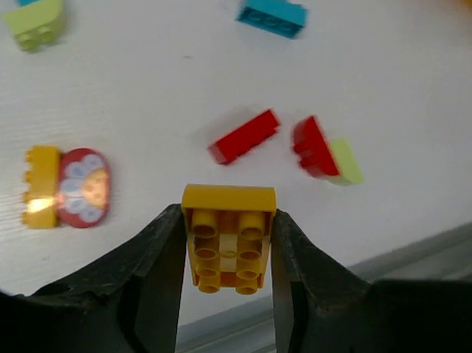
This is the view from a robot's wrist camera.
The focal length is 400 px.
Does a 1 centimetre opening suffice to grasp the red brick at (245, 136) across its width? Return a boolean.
false
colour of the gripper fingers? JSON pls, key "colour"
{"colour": "black"}
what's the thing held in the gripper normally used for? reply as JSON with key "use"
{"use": "building toy models by snapping bricks together"}
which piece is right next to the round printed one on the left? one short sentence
A yellow-orange brick is right next to the round printed piece.
